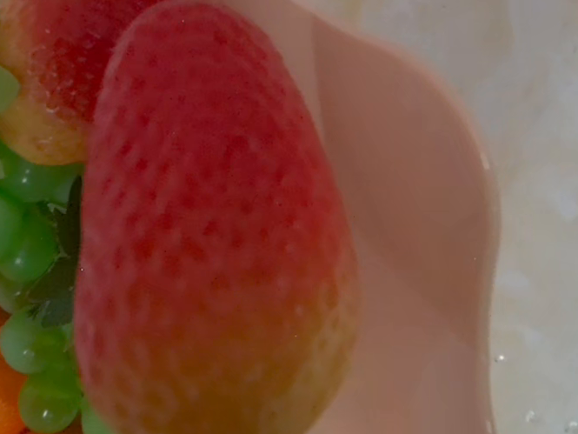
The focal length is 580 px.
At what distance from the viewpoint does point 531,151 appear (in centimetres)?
16.7

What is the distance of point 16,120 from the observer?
129mm

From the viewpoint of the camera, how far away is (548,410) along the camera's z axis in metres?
0.172

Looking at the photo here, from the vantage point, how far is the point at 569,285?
168 mm

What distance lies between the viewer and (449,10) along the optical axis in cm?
17.0

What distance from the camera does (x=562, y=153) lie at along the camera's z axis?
6.47 inches

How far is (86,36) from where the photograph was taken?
0.417 feet

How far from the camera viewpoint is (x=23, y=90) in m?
0.126

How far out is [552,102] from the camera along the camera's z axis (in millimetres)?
164
